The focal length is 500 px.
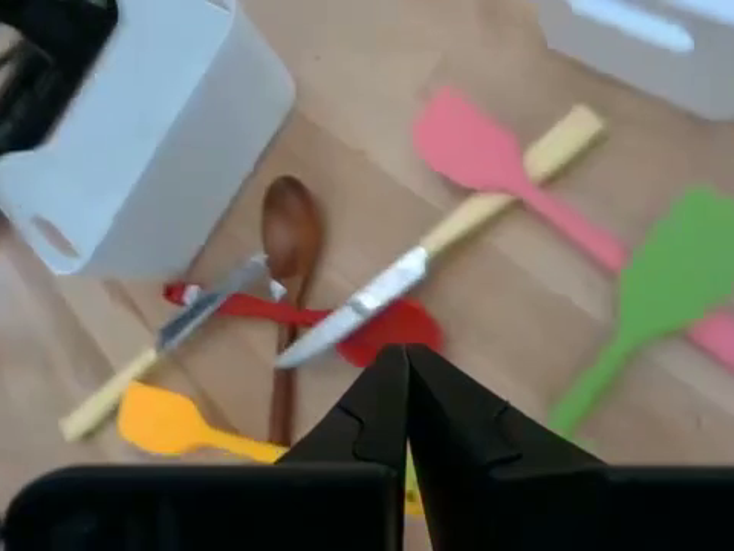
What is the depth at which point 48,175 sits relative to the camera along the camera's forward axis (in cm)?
34.2

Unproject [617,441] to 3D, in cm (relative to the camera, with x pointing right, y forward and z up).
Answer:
(11.9, 23.6, -7.9)

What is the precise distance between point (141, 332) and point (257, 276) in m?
0.111

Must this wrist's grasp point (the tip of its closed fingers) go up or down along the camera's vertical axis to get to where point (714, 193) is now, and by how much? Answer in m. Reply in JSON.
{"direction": "up", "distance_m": 0.055}

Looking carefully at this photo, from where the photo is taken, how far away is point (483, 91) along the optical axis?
0.980 ft

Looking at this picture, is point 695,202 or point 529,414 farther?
point 529,414

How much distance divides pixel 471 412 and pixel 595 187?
0.228 metres

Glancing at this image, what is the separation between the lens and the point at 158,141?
0.278 meters

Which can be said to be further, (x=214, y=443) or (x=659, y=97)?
(x=214, y=443)

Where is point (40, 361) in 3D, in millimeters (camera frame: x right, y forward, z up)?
(-278, 408, -73)

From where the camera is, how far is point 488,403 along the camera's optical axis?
75mm

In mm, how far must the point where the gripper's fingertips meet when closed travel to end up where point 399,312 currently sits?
165

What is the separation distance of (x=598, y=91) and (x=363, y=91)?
144 mm

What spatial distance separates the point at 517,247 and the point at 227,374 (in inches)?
7.97

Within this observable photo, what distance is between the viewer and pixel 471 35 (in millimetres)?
309

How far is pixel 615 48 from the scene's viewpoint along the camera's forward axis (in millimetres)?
237

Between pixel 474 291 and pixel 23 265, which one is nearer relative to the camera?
pixel 474 291

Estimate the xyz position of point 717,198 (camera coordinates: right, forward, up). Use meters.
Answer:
(0.154, 0.220, 0.034)

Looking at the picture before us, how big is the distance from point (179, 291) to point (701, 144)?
0.319m

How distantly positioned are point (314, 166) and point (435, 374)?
0.268 metres

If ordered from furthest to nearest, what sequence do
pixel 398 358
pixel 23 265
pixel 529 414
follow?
pixel 23 265 → pixel 529 414 → pixel 398 358

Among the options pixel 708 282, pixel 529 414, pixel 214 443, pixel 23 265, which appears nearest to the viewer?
pixel 708 282

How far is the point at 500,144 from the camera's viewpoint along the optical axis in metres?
0.265

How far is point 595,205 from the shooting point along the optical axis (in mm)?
262

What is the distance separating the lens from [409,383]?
0.085 m

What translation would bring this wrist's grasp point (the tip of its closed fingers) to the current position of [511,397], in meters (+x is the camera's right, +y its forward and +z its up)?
(0.068, 0.149, -0.044)

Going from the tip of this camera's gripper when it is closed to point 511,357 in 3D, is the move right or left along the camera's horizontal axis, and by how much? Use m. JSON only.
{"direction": "right", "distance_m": 0.069}
